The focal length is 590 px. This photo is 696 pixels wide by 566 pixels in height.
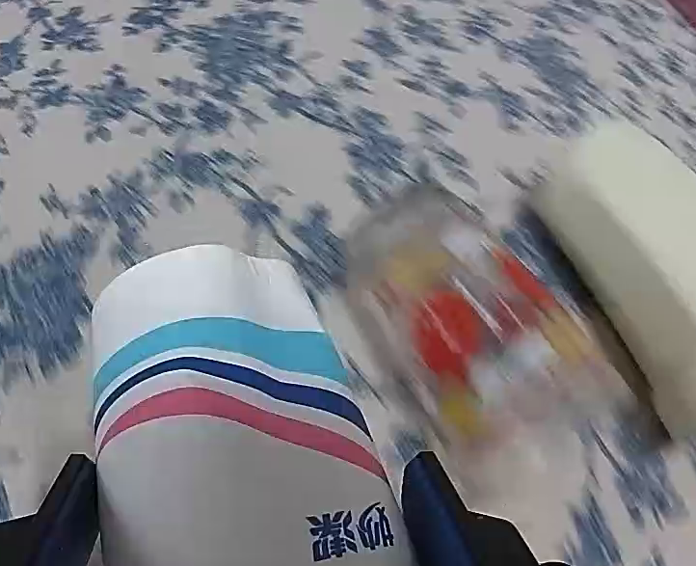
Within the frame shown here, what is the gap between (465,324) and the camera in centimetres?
18.4

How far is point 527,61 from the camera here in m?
0.402

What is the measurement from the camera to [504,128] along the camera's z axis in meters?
0.341

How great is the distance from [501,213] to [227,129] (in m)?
0.145

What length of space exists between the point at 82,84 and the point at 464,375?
0.249 m

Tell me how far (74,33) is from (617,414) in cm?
36.4

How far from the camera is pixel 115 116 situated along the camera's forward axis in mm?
276

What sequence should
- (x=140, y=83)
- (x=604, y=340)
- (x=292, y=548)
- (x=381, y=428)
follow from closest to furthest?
(x=292, y=548) → (x=381, y=428) → (x=604, y=340) → (x=140, y=83)

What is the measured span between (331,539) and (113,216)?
0.194 m

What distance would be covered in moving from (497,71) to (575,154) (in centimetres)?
15.5

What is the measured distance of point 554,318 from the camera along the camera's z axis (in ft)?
0.610

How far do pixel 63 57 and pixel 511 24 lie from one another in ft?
1.098

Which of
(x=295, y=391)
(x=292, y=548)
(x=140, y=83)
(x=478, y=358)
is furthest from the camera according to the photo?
(x=140, y=83)

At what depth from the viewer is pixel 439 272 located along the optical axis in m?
0.194

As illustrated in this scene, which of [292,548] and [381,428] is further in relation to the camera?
[381,428]

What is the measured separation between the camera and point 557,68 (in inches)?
16.02

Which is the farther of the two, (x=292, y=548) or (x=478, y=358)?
(x=478, y=358)

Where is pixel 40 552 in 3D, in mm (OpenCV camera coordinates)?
(-44, 40, 72)

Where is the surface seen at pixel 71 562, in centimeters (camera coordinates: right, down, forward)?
(-4.5, 4.7, 8.2)

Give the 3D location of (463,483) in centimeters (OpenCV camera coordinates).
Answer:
(4.4, 7.3, 20.8)

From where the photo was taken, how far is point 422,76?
13.90 inches

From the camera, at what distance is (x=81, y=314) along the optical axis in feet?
0.691

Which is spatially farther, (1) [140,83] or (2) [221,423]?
(1) [140,83]
